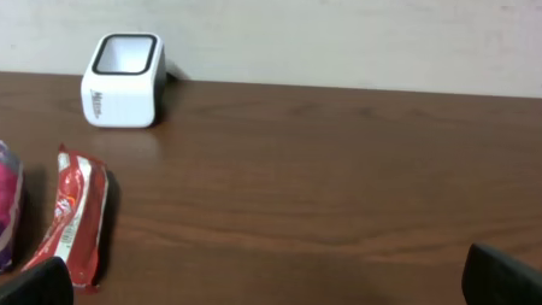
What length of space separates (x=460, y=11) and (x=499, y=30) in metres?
0.064

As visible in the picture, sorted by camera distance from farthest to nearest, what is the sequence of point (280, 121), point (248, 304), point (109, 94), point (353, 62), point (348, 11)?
point (353, 62) > point (348, 11) > point (280, 121) > point (109, 94) > point (248, 304)

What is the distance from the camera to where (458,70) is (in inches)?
23.13

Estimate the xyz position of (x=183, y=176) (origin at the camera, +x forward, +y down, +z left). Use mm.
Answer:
(404, 25, 91)

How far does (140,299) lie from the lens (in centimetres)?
28.0

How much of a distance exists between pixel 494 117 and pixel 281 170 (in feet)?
1.074

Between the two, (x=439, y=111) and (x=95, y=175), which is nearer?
(x=95, y=175)

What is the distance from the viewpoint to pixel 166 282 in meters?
0.293

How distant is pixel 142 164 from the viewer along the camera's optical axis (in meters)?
0.420

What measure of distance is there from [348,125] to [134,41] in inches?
11.94

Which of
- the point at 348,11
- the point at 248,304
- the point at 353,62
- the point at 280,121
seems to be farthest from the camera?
the point at 353,62

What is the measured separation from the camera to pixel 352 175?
41.7 cm

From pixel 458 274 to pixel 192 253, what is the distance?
0.693ft

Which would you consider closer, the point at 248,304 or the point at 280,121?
the point at 248,304

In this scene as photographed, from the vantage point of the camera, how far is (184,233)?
0.337 metres

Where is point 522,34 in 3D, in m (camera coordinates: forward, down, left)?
(0.554, -0.166, -0.353)

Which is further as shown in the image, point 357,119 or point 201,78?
point 201,78

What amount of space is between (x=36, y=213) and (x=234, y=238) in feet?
0.602

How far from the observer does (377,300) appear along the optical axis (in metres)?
0.288

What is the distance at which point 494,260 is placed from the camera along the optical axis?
0.285 ft

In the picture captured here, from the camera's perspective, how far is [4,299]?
0.231 feet

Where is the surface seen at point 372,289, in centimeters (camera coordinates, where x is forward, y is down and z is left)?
(29.6, 10.2, -7.6)

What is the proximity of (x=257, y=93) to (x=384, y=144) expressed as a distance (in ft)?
0.683
